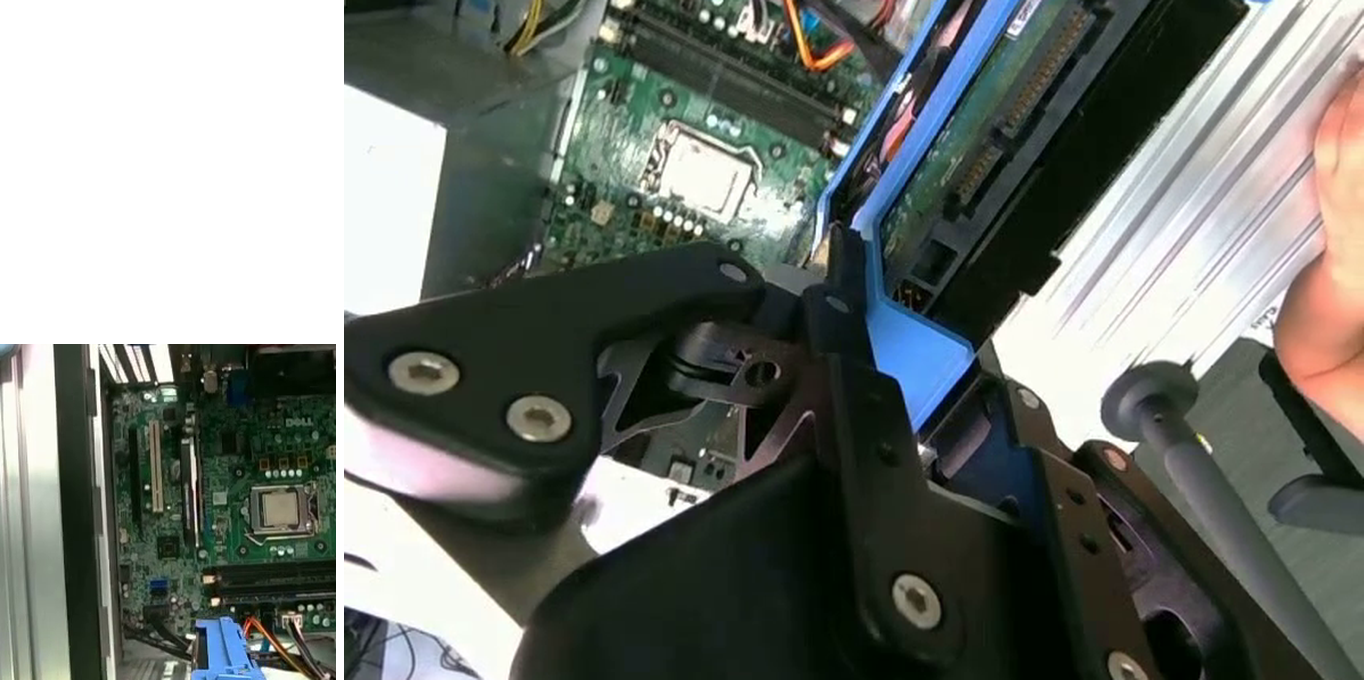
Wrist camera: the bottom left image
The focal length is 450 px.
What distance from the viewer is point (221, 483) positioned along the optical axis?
0.436 metres

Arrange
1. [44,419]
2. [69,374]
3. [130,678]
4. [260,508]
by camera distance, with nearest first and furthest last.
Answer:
[69,374] < [130,678] < [260,508] < [44,419]

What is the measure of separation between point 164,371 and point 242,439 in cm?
9.5

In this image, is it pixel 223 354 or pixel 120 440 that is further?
pixel 120 440

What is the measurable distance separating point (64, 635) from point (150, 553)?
0.123 m

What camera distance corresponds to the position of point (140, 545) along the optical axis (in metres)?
0.436

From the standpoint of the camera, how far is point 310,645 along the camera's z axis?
426 millimetres

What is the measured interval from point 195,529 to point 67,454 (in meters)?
0.124

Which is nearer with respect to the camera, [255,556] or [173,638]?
[173,638]

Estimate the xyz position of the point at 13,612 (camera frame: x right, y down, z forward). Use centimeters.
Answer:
(-15.6, 10.2, 45.9)

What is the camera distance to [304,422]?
434 millimetres

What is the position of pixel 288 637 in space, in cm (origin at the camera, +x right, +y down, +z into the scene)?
(11.4, 11.8, 41.1)

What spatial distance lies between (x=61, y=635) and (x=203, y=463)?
22.3 cm

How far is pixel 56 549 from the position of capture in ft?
1.514

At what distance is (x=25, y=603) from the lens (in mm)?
459

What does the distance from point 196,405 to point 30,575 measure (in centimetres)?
23.6

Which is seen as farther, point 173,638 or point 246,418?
point 246,418

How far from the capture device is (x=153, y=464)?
0.428 metres

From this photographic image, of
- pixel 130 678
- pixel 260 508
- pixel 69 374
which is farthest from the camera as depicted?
pixel 260 508

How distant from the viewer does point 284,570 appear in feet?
1.373

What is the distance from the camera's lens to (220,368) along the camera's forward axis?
41.2cm

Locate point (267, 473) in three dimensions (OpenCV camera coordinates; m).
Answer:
(0.094, -0.036, 0.426)

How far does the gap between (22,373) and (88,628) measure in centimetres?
30.6
